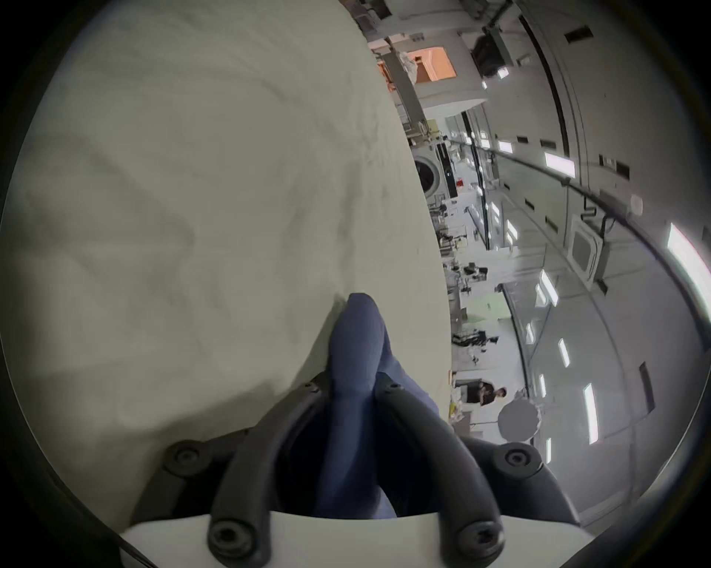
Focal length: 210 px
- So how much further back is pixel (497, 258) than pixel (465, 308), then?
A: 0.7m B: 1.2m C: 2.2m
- B
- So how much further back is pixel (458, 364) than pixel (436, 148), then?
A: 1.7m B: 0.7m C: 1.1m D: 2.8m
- D
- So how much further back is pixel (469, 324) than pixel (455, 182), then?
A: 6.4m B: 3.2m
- B
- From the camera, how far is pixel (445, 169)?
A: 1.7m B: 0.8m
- A
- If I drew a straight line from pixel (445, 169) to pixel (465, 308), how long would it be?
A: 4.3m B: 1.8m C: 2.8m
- A
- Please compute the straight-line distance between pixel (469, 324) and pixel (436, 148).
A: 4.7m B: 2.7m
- A
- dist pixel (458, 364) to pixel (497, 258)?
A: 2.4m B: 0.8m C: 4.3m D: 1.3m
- C
